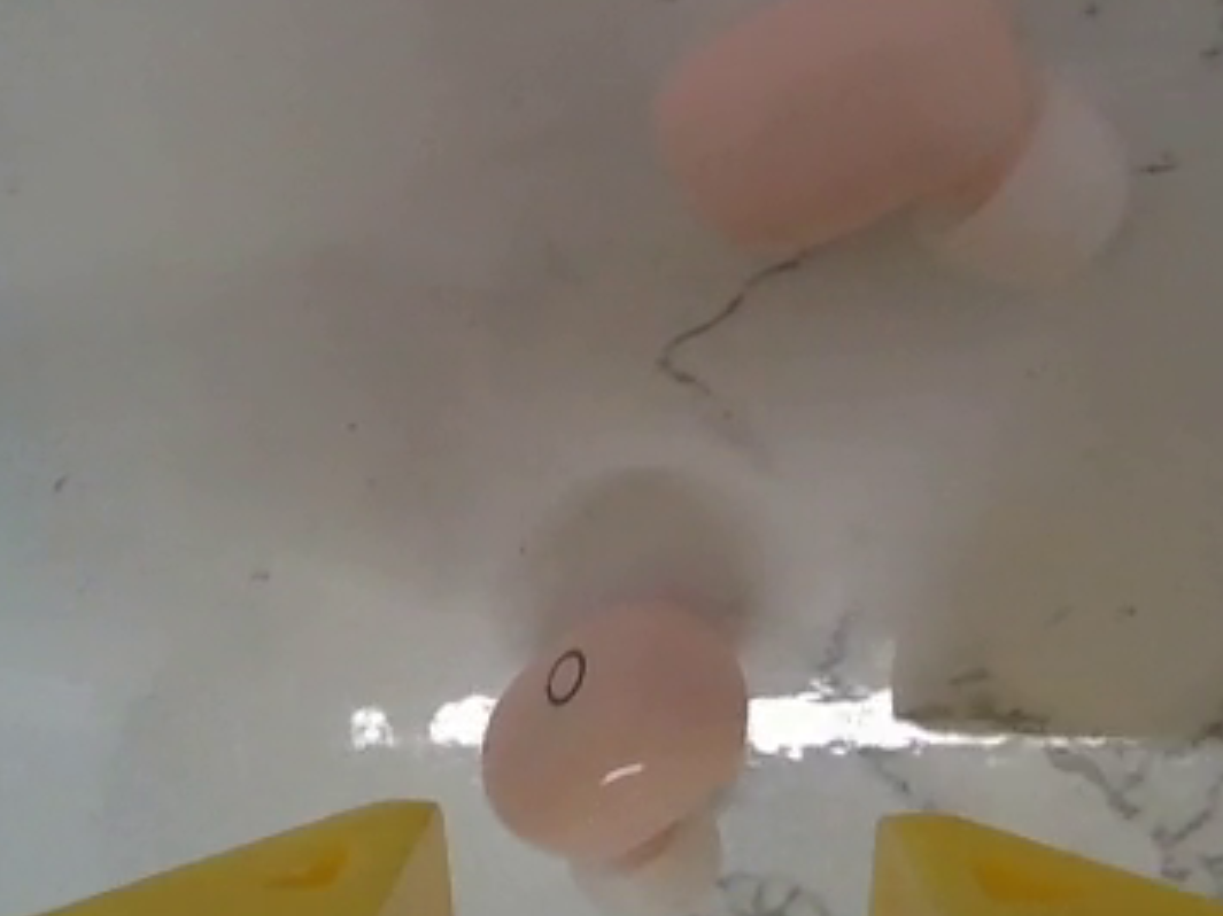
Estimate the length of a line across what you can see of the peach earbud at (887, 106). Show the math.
Physical size ≈ 2.7 cm
Edges: (669, 79), (1113, 135)
Apparent size = sqrt((1113 - 669)^2 + (135 - 79)^2) = 448 px
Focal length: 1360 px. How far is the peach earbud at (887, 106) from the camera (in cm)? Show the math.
Distance = focal length * physical size / apparent size = 1360 * 2.7 / 448 = 8.2 cm
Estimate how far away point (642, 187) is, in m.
0.09
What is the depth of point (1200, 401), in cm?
8.9
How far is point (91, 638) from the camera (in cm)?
11.9
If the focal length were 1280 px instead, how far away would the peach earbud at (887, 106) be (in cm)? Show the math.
Distance = focal length * physical size / apparent size = 1280 * 2.7 / 448 = 7.7 cm
